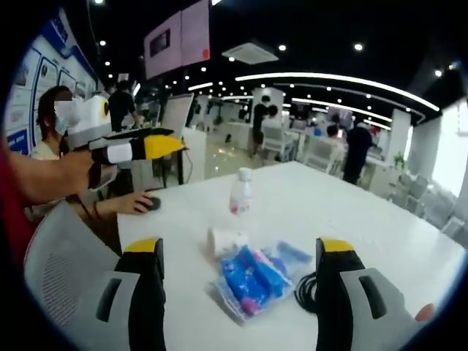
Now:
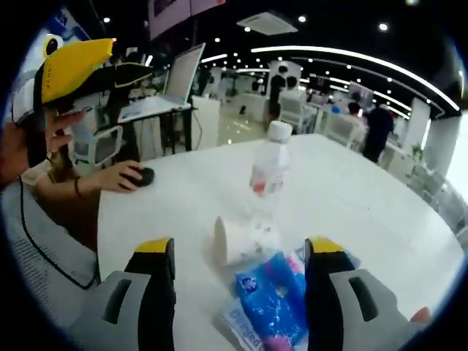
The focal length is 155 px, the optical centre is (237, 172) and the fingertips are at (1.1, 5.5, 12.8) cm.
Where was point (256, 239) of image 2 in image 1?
[233, 240]
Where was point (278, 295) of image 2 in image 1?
[247, 273]
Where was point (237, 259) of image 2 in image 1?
[221, 252]
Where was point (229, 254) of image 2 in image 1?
[216, 249]
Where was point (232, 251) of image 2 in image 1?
[218, 248]
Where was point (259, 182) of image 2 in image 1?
[234, 206]
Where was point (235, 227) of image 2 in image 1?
[219, 233]
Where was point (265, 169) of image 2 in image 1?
[237, 198]
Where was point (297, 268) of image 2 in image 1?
[262, 260]
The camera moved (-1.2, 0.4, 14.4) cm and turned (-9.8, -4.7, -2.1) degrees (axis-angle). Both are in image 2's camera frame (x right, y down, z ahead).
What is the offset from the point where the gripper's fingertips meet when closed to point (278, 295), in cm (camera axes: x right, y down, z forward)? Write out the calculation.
Same point in image 1: (247, 273)
Lens distortion: too large to triangulate
Depth by eye ≈ 13.5 cm
Right of the camera ≈ 4.9 cm
Down from the camera ≈ 14.4 cm
Offset = (right, down, depth) - fingertips = (4.9, 14.4, 13.5) - (1.1, 5.5, 12.8) = (3.8, 8.9, 0.7) cm
If I closed now, would that point be between the fingertips? no
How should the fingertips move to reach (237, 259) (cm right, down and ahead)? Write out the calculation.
Same point in image 1: (221, 252)
Lens distortion: significant, but it mostly cancels in the depth
Corrected for the turn = (221, 252) rotated by (9.8, 4.7, 2.1) degrees = (232, 220)
Shift in y = 220 - 259 = -39 px
Pixels from centre = 220 - 172 = 48 px
Depth = (focal length * move down - pixels from centre * move ahead) / shift = (155 * 0.4 - 48 * 14.4) / (-39) = (62 - 691.2) / (-39) = -629.2 / (-39) = 16.1 cm
Right of the camera ≈ 0.0 cm
Down from the camera ≈ 10.1 cm
Offset = (right, down, depth) - fingertips = (0.0, 10.1, 16.1) - (1.1, 5.5, 12.8) = (-1.1, 4.6, 3.3) cm
If I closed now, would that point be between the fingertips? no
